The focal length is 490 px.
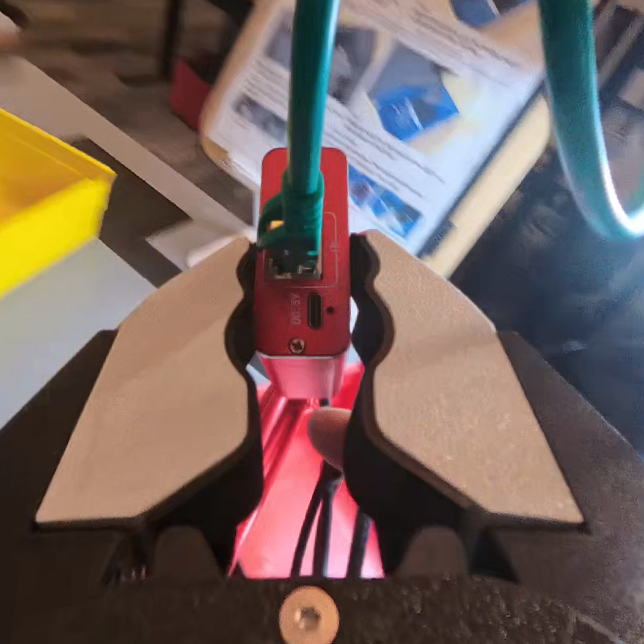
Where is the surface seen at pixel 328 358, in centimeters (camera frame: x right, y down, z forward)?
(0.1, 0.8, 11.9)

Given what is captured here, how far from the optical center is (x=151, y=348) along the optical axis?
8.9cm

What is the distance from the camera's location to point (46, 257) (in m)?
0.555

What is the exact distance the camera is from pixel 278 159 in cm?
12.7

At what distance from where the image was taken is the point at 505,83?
0.434 m

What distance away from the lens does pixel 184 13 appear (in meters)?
3.330

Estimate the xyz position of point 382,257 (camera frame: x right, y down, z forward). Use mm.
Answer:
(14, -16, 115)

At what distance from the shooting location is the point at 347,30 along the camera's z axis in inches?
18.84

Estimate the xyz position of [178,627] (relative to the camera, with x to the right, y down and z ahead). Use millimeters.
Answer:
(-14, 30, 52)

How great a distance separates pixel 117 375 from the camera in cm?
8.4

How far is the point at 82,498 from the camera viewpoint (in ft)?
0.219

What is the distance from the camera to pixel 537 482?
0.070m
